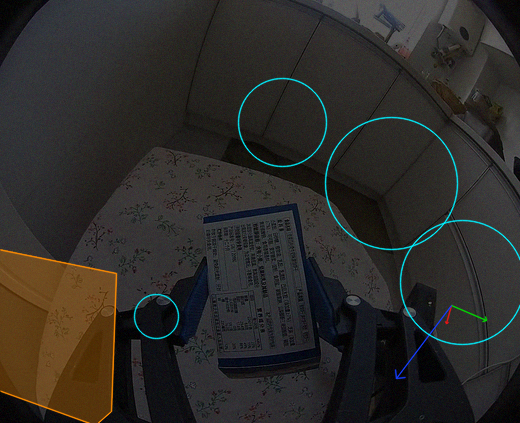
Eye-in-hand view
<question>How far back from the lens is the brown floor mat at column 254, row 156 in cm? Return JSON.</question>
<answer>{"answer_cm": 92.5}</answer>
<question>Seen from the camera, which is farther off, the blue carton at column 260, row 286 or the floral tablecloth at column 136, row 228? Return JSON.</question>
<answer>{"answer": "floral tablecloth"}</answer>
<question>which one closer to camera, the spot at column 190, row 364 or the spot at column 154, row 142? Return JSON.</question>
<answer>{"answer": "spot at column 190, row 364"}</answer>
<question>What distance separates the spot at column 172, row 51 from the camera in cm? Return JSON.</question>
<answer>{"answer_cm": 43.3}</answer>
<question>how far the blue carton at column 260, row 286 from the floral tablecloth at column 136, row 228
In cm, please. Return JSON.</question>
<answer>{"answer_cm": 24.3}</answer>
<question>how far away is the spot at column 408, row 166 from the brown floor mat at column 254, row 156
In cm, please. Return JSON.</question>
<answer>{"answer_cm": 87.1}</answer>
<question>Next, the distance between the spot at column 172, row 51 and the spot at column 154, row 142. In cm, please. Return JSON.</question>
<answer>{"answer_cm": 35.3}</answer>
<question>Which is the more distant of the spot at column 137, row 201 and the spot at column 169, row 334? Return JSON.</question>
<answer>{"answer": "spot at column 137, row 201"}</answer>
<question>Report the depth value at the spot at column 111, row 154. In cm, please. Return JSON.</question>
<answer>{"answer_cm": 40.7}</answer>
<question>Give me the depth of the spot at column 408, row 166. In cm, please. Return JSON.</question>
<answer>{"answer_cm": 88.4}</answer>
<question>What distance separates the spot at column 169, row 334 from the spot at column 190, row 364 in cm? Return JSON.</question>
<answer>{"answer_cm": 19.0}</answer>
